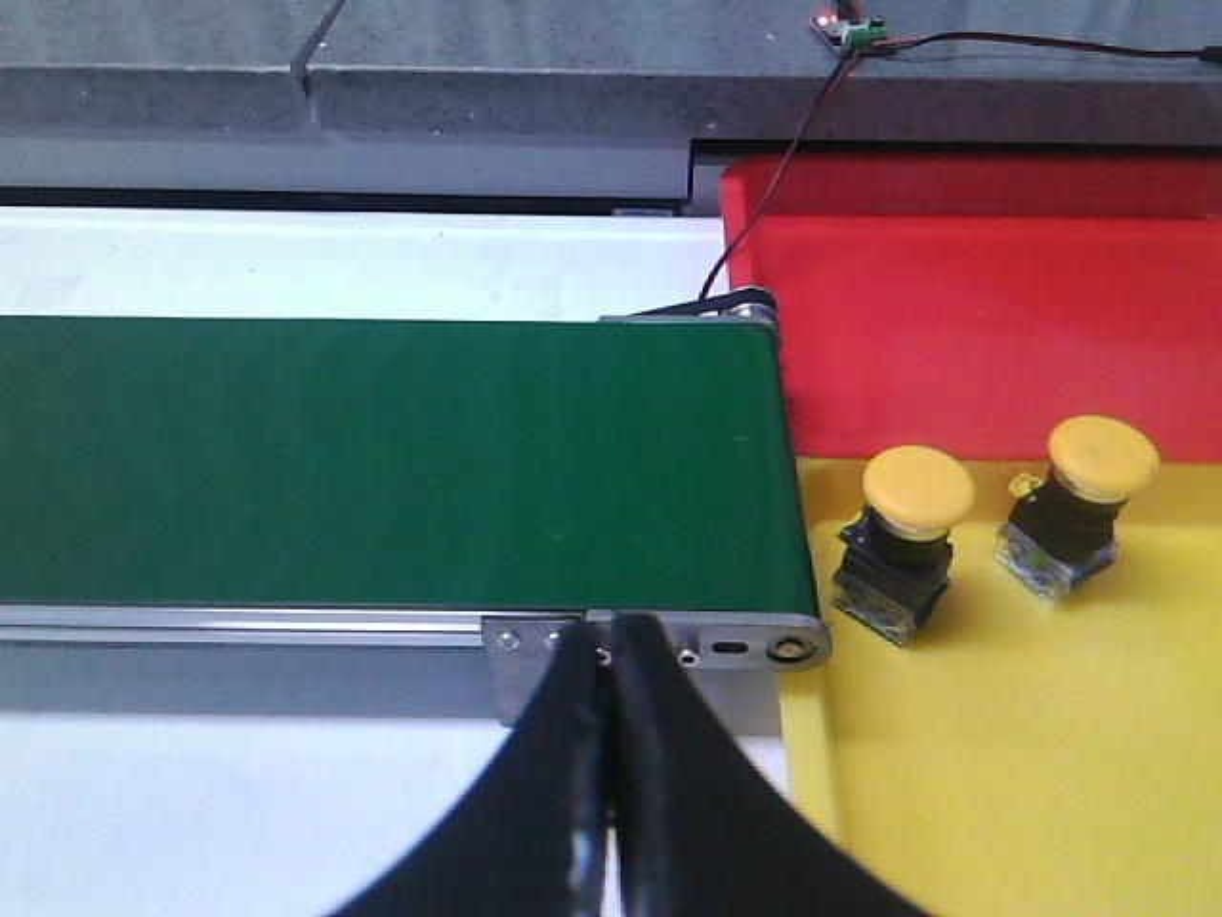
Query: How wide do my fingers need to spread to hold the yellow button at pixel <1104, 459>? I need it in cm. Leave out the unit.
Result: 4
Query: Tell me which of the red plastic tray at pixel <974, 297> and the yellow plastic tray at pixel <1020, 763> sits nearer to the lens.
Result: yellow plastic tray
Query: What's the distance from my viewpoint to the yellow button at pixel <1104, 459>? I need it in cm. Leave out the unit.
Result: 35
